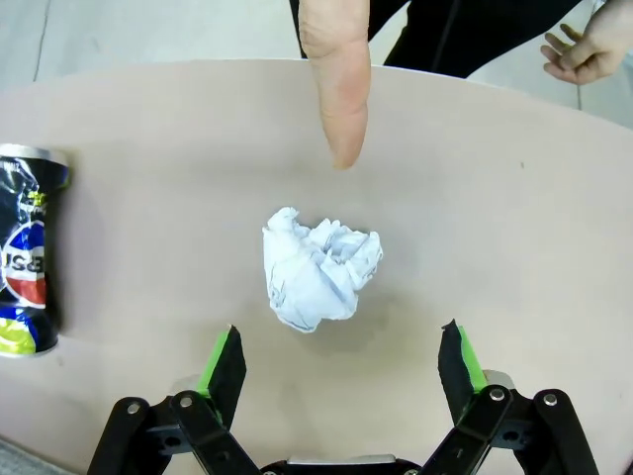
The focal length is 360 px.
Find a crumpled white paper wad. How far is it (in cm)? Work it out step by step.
Location: (318, 269)
Endpoints: (295, 328), (329, 220)
Apparent span = √((329 - 295)² + (328 - 220)²) = 113 px
Actual span ≈ 5.4 cm
Distance = focal length × actual span / apparent span = 360 × 5.4 / 113 = 17.2 cm
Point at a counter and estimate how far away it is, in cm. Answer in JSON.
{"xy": [514, 218], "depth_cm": 18.3}
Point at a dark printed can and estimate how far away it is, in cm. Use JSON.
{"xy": [25, 248], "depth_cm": 13.9}
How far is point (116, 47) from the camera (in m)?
1.014
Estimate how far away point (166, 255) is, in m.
0.179
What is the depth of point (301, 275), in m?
0.160
